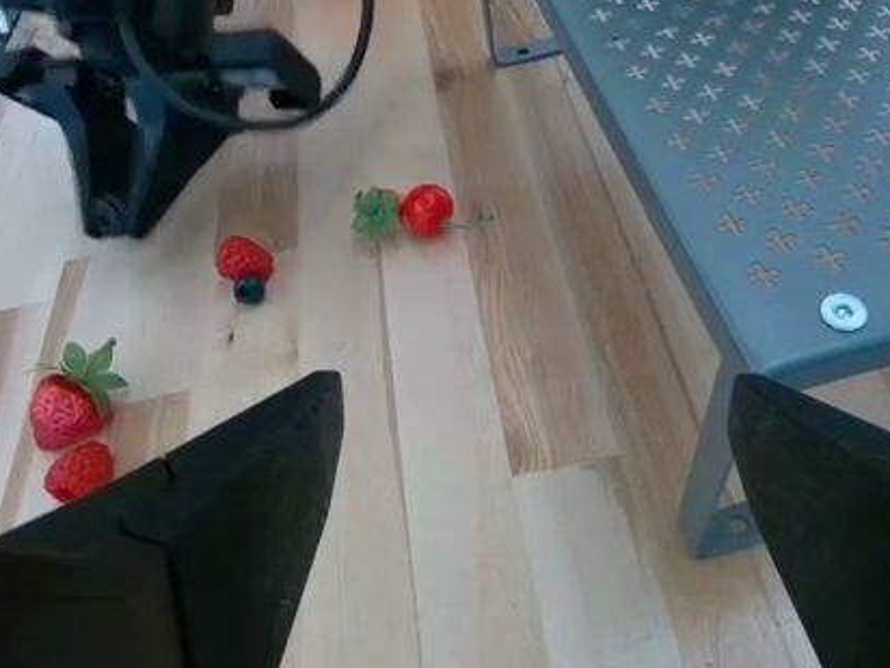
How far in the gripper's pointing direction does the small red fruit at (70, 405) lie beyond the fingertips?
0.165 metres
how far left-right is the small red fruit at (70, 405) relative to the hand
0.183 metres left
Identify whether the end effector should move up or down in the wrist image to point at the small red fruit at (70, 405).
down
